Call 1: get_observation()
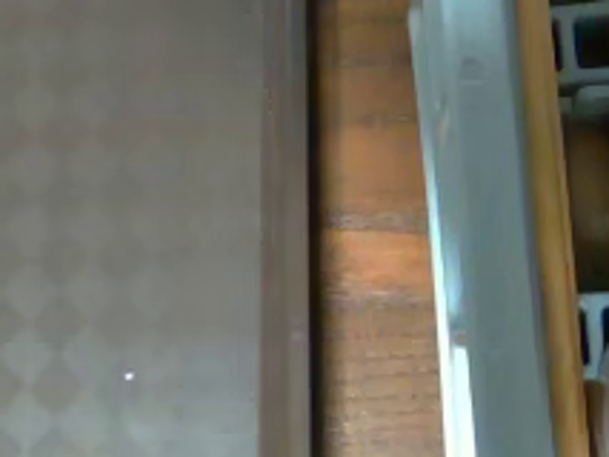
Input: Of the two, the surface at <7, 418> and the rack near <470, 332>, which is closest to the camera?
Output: The closer one is the rack near <470, 332>.
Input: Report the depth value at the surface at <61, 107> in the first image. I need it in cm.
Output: About 25.8 cm from the camera.
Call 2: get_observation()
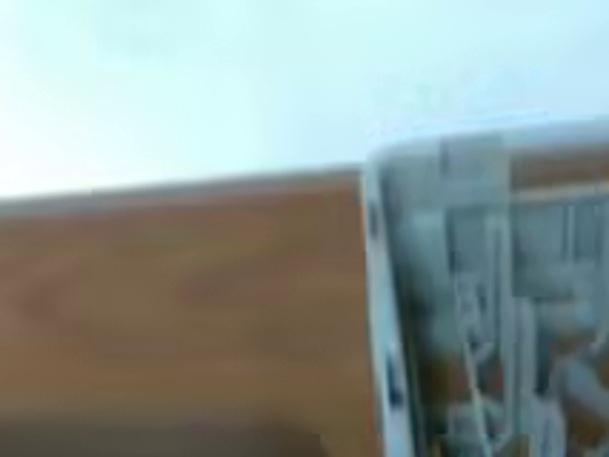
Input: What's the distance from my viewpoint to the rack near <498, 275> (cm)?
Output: Maybe 49.8 cm.
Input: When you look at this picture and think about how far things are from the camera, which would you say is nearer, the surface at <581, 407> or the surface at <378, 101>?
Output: The closer one is the surface at <581, 407>.
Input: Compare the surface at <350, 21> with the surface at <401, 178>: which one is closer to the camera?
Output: The surface at <401, 178> is in front.
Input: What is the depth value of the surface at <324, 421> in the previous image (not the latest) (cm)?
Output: Roughly 23.8 cm from the viewpoint.
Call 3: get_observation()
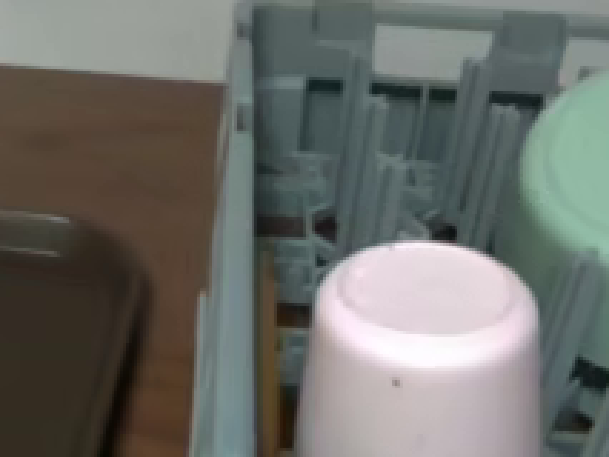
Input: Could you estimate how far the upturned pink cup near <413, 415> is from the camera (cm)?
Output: That's 23.3 cm.
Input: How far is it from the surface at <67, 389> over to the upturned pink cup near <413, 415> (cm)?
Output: About 16.5 cm.
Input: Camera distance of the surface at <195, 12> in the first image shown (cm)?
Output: It's 25.5 cm away.
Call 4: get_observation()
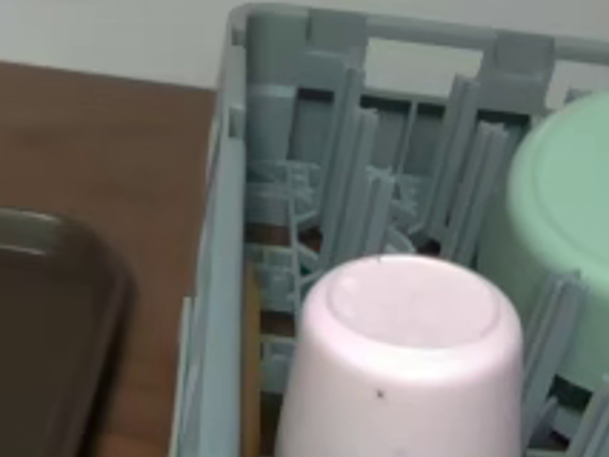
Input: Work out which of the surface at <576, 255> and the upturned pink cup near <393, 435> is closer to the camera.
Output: The upturned pink cup near <393, 435> is in front.
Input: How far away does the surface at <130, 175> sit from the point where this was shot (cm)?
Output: Maybe 50.5 cm.
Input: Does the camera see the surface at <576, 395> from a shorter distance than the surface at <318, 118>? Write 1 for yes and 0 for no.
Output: 1
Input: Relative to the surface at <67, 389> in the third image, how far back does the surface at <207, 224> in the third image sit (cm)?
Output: by 11.9 cm
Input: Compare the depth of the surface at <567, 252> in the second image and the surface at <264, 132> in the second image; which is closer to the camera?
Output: The surface at <567, 252> in the second image is closer to the camera.
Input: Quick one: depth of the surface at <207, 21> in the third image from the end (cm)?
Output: 56.1 cm from the camera.
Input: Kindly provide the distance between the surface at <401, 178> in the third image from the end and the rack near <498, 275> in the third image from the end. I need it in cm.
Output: About 7.7 cm apart.
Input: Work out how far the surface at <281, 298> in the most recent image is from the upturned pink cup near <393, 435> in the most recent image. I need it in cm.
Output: Estimated: 17.2 cm.
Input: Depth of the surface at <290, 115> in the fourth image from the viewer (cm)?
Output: Close to 48.4 cm.
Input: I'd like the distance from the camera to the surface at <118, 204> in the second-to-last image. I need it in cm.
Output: The depth is 47.4 cm.
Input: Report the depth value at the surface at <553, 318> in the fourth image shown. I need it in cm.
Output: Maybe 30.7 cm.
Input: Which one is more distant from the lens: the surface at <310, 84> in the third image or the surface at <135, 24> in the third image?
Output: The more distant is the surface at <135, 24> in the third image.
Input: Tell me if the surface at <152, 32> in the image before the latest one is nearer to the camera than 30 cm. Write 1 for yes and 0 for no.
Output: 0
